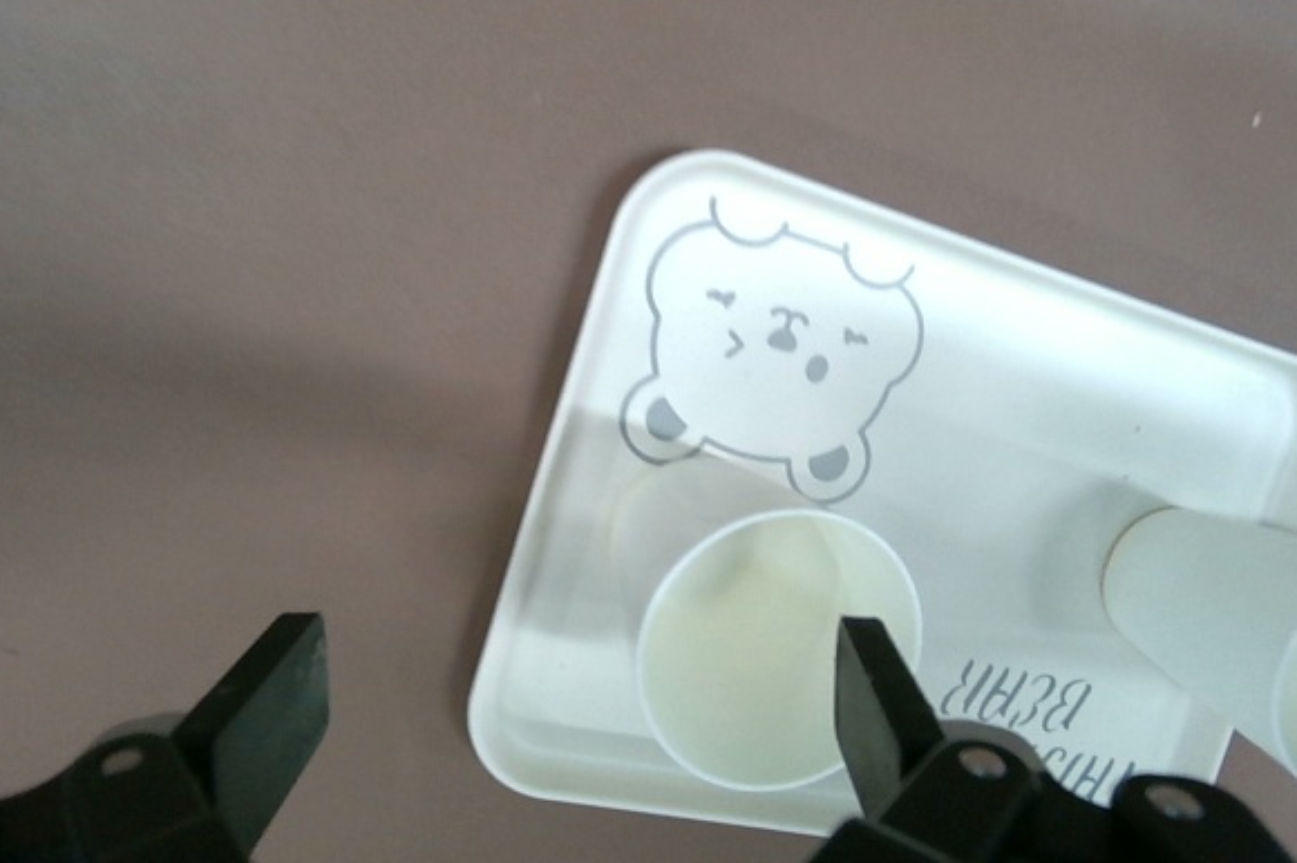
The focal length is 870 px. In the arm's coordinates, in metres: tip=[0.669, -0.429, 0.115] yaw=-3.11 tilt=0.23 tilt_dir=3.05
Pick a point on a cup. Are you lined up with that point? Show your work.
Cup: at (1233, 604)
Going straight down, the gripper lands at: (517, 486)
Error right in the image ≈ 0.223 m
Error up in the image ≈ -0.042 m
Image right, in the arm's axes = (cos(yaw), sin(yaw)) = (cos(-3.11), sin(-3.11)) = (-1.000, -0.032)
Image up, in the arm's axes = (-sin(yaw), cos(yaw)) = (0.032, -1.000)
Move = error right × image right + error up × image up = 0.223 × (-1.000, -0.032) + (-0.042) × (0.032, -1.000) = (-0.224, 0.035) m
New position = tip + move = (0.669, -0.429) + (-0.224, 0.035) = (0.445, -0.394) m
Length of the move = √((-0.224)² + 0.035²) = 0.227 m
Lined up (within 0.02 m)? 0.227 ≥ 0.02, so no
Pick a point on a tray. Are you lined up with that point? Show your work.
Tray: at (949, 392)
Going straight down, the gripper lands at: (517, 486)
Error right in the image ≈ 0.155 m
Error up in the image ≈ 0.022 m
Image right, in the arm's axes = (cos(yaw), sin(yaw)) = (cos(-3.11), sin(-3.11)) = (-1.000, -0.032)
Image up, in the arm's axes = (-sin(yaw), cos(yaw)) = (0.032, -1.000)
Move = error right × image right + error up × image up = 0.155 × (-1.000, -0.032) + 0.022 × (0.032, -1.000) = (-0.154, -0.027) m
New position = tip + move = (0.669, -0.429) + (-0.154, -0.027) = (0.515, -0.456) m
Length of the move = √((-0.154)² + (-0.027)²) = 0.156 m
Lined up (within 0.02 m)? 0.156 ≥ 0.02, so no
